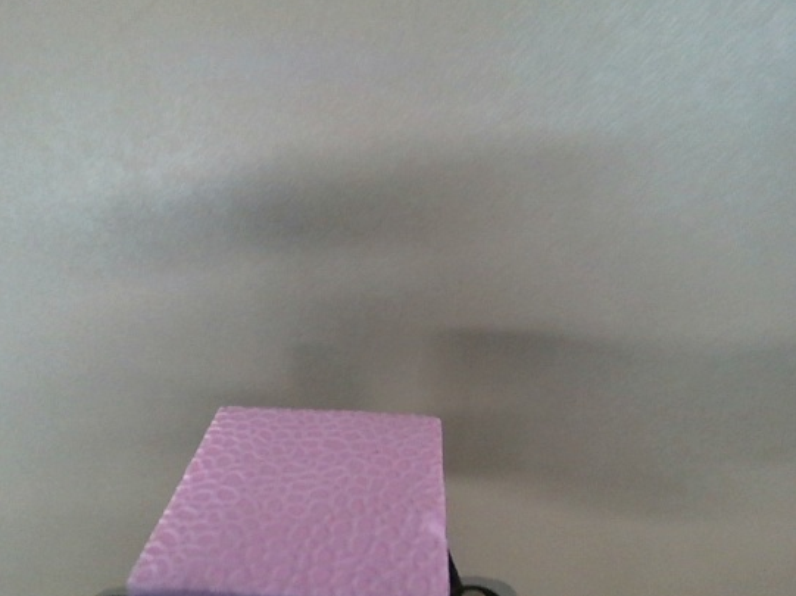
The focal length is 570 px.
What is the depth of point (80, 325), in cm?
25.9
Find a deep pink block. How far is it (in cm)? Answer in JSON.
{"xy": [303, 512], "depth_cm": 12.1}
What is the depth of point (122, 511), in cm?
29.1
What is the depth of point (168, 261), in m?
0.236
